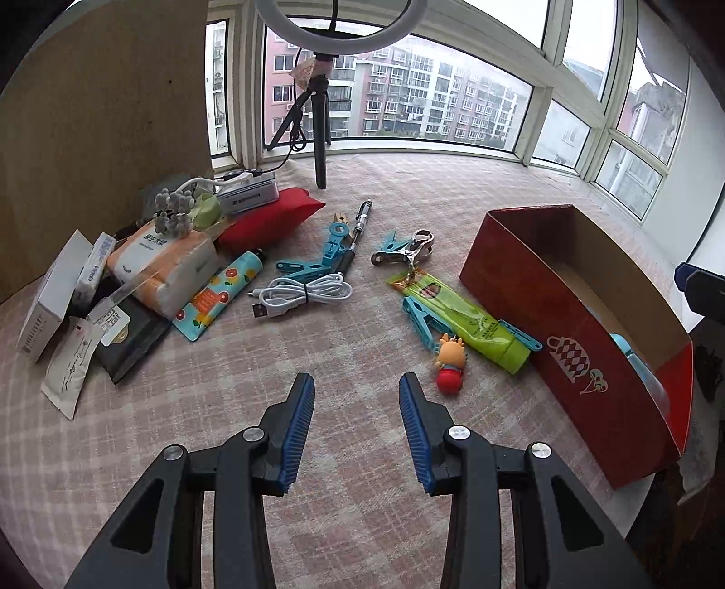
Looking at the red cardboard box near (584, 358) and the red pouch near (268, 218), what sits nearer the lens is the red cardboard box.
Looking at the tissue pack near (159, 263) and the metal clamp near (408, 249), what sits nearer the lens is the tissue pack.
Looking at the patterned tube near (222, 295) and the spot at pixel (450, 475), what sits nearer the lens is the spot at pixel (450, 475).
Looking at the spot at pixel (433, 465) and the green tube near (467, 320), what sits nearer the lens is the spot at pixel (433, 465).
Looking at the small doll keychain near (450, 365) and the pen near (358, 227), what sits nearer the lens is the small doll keychain.
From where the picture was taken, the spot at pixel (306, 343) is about 22 cm away.
